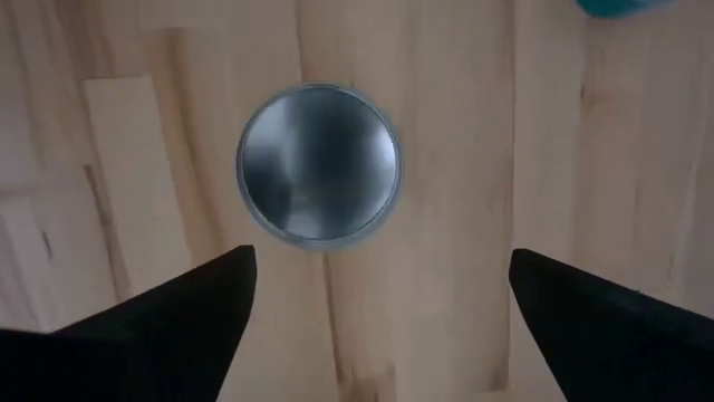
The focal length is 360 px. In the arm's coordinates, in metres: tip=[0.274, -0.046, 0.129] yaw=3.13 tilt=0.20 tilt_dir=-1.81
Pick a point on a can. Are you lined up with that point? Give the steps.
Can: at (320, 163)
Going straight down, the gripper lands at: (365, 199)
Offset right in the image ≈ -0.023 m
Offset up in the image ≈ 0.030 m
Image right, in the arm's axes = (cos(yaw), sin(yaw)) = (cos(3.13), sin(3.13)) = (-1.000, 0.012)
Image up, in the arm's axes = (-sin(yaw), cos(yaw)) = (-0.012, -1.000)
Move = offset right · image right + offset up · image up = -0.023 · (-1.000, 0.012) + 0.030 · (-0.012, -1.000) = (0.023, -0.030) m
New position = tip + move = (0.274, -0.046) + (0.023, -0.030) = (0.297, -0.076) m
Length of the move = √(0.023² + (-0.030)²) = 0.038 m
Lined up (within 0.02 m)? 0.038 ≥ 0.02, so no
